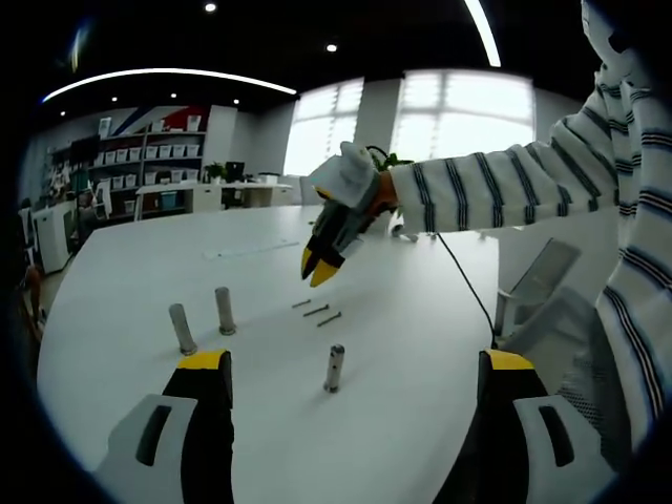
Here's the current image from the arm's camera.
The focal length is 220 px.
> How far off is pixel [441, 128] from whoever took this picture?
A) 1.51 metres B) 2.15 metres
B)
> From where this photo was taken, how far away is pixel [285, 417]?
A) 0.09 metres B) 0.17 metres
B)
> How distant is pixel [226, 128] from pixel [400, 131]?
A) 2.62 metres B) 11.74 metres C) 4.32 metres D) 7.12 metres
C)
